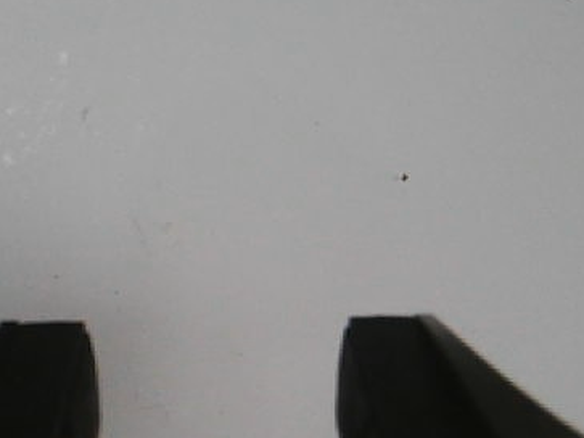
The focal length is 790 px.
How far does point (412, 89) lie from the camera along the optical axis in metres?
0.399

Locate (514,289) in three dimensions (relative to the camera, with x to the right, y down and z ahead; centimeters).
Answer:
(9.9, 3.1, 37.7)

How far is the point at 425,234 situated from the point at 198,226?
106 millimetres

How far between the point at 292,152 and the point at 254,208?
0.113 ft

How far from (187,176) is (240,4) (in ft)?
0.322

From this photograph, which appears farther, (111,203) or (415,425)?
(111,203)

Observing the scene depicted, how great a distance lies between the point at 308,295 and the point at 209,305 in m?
0.044

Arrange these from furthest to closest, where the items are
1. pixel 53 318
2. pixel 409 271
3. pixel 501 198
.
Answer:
pixel 501 198 > pixel 409 271 > pixel 53 318

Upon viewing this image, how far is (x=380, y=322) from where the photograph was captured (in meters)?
0.114

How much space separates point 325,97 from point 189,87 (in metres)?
0.067

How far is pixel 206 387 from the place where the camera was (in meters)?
0.317

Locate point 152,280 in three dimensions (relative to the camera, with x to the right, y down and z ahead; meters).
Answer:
(-0.057, 0.026, 0.324)

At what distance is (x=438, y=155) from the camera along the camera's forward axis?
1.278 ft

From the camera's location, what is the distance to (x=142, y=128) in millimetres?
346

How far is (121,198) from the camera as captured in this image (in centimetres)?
33.2

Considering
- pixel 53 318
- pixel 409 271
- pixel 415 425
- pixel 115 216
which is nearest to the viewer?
pixel 415 425

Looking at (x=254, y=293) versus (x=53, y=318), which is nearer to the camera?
(x=53, y=318)

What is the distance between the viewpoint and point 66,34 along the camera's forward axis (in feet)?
1.145

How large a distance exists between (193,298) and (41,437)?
0.244 m

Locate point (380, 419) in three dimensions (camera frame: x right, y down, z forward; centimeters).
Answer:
(1.0, 2.3, 9.5)

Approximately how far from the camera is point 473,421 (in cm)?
9.0

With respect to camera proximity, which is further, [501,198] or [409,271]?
[501,198]

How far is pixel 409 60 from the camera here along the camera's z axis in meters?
0.404
